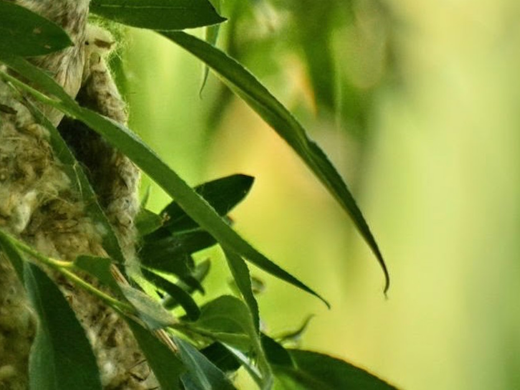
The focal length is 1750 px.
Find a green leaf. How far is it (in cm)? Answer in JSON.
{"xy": [154, 169], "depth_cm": 31.4}
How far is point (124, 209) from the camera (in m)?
0.410
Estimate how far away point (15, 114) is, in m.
0.368
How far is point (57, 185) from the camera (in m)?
0.365
